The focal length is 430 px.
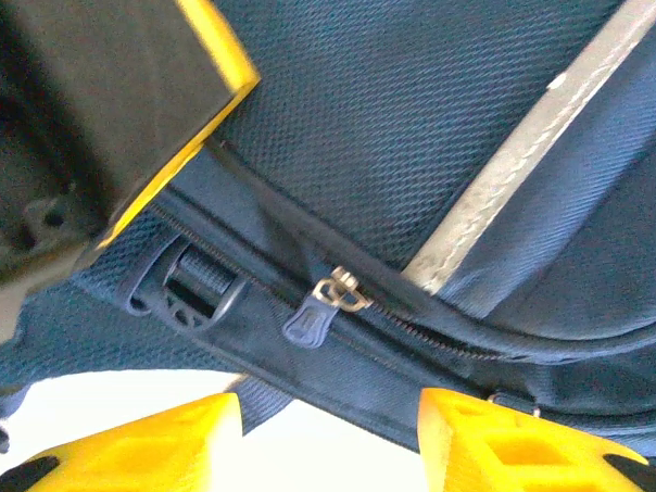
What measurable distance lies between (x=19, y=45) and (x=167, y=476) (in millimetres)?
71

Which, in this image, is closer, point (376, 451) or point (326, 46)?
point (326, 46)

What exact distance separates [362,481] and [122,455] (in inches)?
6.55

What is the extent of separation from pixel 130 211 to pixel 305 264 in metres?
0.051

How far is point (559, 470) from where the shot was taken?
0.059 meters

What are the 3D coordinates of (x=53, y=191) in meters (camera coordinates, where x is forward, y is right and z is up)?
(0.074, -0.048, 0.010)

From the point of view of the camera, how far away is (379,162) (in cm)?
10.6

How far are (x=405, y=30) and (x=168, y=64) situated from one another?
65 millimetres

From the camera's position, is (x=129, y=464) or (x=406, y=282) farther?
(x=406, y=282)

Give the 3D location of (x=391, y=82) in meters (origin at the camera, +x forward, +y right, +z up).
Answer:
(0.109, 0.016, 0.042)

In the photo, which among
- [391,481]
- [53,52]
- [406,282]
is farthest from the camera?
[391,481]

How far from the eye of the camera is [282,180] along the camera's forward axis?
4.24 inches

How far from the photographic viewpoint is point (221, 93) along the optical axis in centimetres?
8.4

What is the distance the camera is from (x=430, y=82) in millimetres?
108

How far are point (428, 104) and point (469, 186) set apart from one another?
2.3 centimetres

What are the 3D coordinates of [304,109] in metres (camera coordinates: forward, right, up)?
(0.110, -0.006, 0.035)

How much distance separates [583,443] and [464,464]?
20mm

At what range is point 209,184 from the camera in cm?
11.8

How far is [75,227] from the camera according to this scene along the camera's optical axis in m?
0.074

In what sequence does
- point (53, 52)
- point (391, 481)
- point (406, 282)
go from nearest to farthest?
point (53, 52) < point (406, 282) < point (391, 481)

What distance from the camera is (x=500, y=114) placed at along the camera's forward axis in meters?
0.106

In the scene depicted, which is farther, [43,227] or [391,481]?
[391,481]

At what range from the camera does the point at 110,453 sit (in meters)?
0.068
